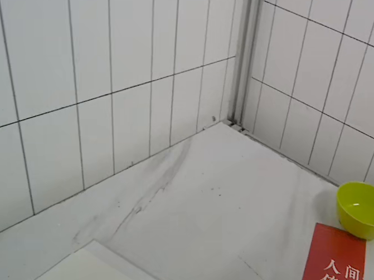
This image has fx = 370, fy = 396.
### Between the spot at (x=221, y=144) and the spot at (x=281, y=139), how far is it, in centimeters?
16.6 cm

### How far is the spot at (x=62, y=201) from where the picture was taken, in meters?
0.640 m

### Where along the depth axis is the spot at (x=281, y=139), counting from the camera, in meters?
0.870 m

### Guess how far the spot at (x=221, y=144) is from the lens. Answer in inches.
31.4 in

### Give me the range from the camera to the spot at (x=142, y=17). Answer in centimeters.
63.8 cm

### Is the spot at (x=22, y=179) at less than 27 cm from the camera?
No

